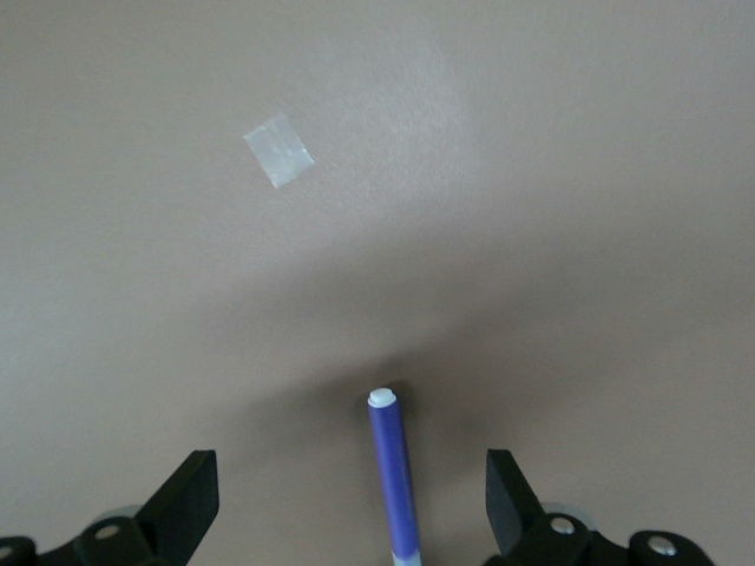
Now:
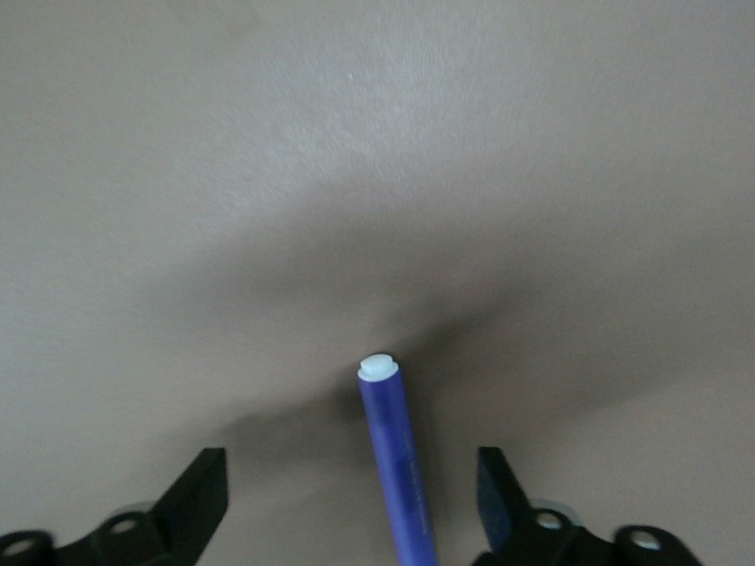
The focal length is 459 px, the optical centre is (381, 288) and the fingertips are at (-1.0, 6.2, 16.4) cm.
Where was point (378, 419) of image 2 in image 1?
[380, 433]
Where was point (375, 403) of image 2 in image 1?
[379, 423]
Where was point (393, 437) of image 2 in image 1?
[390, 446]
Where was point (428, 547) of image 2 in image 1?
[412, 523]
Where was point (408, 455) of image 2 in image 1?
[401, 460]
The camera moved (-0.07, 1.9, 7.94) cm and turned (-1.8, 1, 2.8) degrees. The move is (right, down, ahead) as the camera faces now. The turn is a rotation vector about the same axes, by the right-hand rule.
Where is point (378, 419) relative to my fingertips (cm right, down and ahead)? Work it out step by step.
Same point in image 1: (380, 433)
Lens distortion: small
Corrected for the turn = (380, 433) rotated by (1.8, -1, -2.8) degrees = (379, 417)
Parallax in y = 417 - 419 = -2 px, too small to triangulate
Depth by eye ~ 16.5 cm
Right of the camera = (x - centre x) * depth / focal length = (378 - 381) * 16.5 / 459 = -0.1 cm
Down from the camera = (y - centre y) * depth / focal length = (419 - 288) * 16.5 / 459 = 4.7 cm
Offset = (right, down, depth) - fingertips = (-0.1, 4.7, 16.5) - (-1.0, 6.2, 16.4) = (0.9, -1.5, 0.1) cm
Would the fingertips close on that exact spot? maybe
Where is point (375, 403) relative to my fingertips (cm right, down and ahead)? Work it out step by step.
Same point in image 1: (379, 423)
Lens distortion: small
Corrected for the turn = (379, 423) rotated by (1.8, -1, -2.8) degrees = (377, 408)
Parallax in y = 408 - 403 = 5 px, too small to triangulate
Depth by eye ~ 16.3 cm
Right of the camera = (x - centre x) * depth / focal length = (375 - 381) * 16.3 / 459 = -0.2 cm
Down from the camera = (y - centre y) * depth / focal length = (403 - 288) * 16.3 / 459 = 4.1 cm
Offset = (right, down, depth) - fingertips = (-0.2, 4.1, 16.3) - (-1.0, 6.2, 16.4) = (0.8, -2.1, -0.1) cm
Would the fingertips close on that exact spot? no
